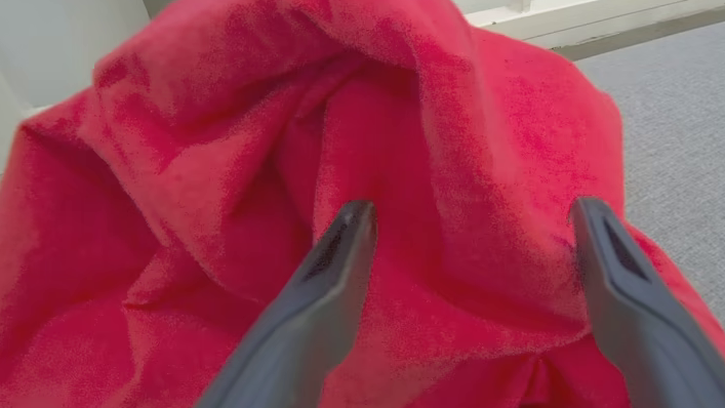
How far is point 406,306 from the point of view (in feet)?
0.37

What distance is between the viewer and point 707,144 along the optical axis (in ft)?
0.72

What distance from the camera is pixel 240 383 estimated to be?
74mm

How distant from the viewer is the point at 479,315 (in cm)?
11.0

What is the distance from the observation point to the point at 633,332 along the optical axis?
0.241ft

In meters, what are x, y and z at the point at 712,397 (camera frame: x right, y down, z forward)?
(0.045, 0.025, 0.059)

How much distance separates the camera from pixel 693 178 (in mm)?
204

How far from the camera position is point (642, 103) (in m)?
0.25

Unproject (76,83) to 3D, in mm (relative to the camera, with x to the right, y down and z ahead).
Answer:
(-269, -116, 523)

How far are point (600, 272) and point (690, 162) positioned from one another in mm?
173

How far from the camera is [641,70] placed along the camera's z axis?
27.4 centimetres

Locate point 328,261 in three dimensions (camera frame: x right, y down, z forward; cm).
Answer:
(-0.6, 1.1, 9.8)

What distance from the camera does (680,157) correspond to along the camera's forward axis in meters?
0.21
